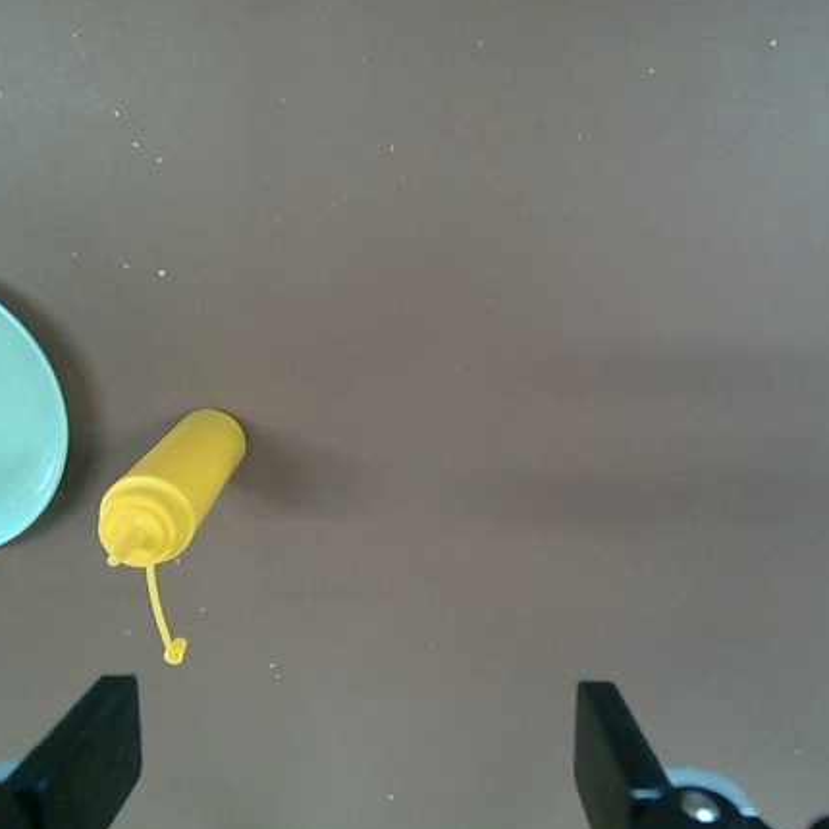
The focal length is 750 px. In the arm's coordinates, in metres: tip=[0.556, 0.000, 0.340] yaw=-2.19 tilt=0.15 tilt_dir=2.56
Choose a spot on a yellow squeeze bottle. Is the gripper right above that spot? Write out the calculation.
Yellow squeeze bottle: pixel (153, 509)
Spot straight below the gripper: (389, 379)
Error right in the image ≈ -0.113 m
Error up in the image ≈ -0.034 m
Image right, in the arm's axes = (cos(yaw), sin(yaw)) = (cos(-2.19), sin(-2.19)) = (-0.580, -0.814)
Image up, in the arm's axes = (-sin(yaw), cos(yaw)) = (0.814, -0.580)
Move = error right · image right + error up · image up = -0.113 · (-0.580, -0.814) + (-0.034) · (0.814, -0.580) = (0.038, 0.112) m
Goal = tip + move = (0.556, 0.000) + (0.038, 0.112) = (0.594, 0.112) m
Distance to move = √(0.038² + 0.112²) = 0.118 m
Lined up (within 0.02 m)? 0.118 ≥ 0.02, so no
